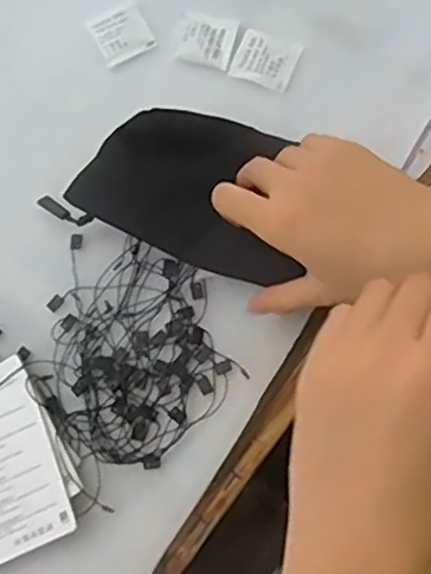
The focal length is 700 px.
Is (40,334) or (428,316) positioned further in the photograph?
(40,334)

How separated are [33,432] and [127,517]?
0.074m

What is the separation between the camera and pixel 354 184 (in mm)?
354

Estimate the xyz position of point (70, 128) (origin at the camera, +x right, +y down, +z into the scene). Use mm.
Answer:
(-101, -110, 476)

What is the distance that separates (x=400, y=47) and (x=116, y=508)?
0.350 meters

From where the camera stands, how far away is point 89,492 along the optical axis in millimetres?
430

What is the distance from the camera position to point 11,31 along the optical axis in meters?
0.487

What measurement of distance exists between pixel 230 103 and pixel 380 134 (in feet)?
0.343

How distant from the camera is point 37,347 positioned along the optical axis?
1.471 ft

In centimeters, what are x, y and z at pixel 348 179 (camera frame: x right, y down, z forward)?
(6.9, -5.6, 35.7)

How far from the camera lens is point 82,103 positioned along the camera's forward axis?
0.479 metres

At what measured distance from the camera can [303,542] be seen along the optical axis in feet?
0.904

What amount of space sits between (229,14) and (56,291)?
0.228 meters

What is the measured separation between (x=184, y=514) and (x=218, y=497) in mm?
23

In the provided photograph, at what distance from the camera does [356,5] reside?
1.561 ft

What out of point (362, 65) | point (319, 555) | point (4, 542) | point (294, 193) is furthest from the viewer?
point (362, 65)

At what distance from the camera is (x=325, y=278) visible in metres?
0.370

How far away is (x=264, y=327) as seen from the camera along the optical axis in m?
0.441

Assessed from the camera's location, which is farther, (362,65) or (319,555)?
(362,65)

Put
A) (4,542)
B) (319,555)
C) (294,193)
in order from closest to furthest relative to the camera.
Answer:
1. (319,555)
2. (294,193)
3. (4,542)

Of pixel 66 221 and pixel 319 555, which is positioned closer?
pixel 319 555

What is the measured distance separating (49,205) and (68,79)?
0.094 meters

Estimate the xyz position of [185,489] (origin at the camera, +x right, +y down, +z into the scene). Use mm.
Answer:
(-17, 117, 429)
